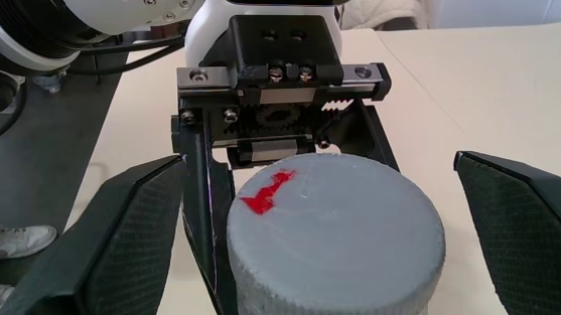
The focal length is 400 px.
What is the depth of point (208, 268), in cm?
11.4
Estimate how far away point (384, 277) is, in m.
0.08
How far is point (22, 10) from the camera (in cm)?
20.2
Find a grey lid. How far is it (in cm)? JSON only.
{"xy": [340, 259], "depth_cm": 7.8}
